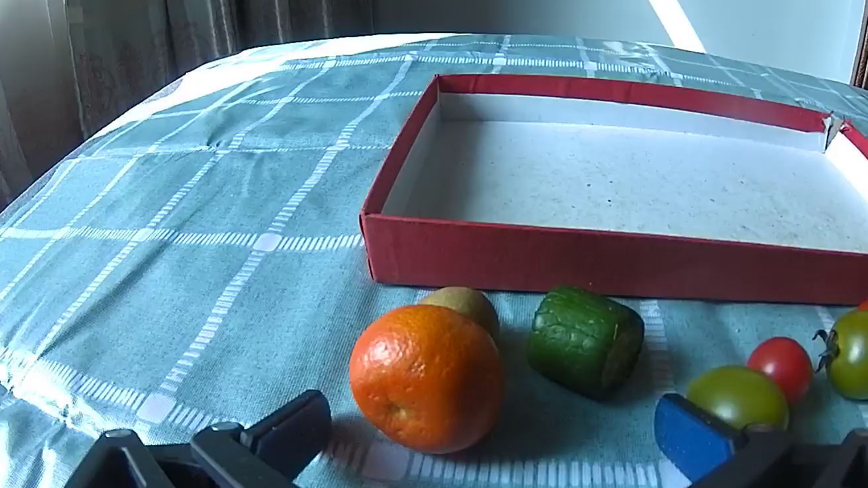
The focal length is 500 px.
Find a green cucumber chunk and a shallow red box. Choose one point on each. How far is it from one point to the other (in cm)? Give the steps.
Green cucumber chunk: pixel (585, 342), depth ≈ 14.8 cm
Shallow red box: pixel (667, 266), depth ≈ 18.1 cm
Offset in the image plane ≈ 4.5 cm
Depth offset = 18.1 − 14.8 = 3.3 cm
Total distance = √(offset in the image plane² + depth offset²) = √(4.5² + 3.3²) = 5.6 cm
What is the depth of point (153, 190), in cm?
26.8
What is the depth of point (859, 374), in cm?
14.2
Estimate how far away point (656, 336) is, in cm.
18.1
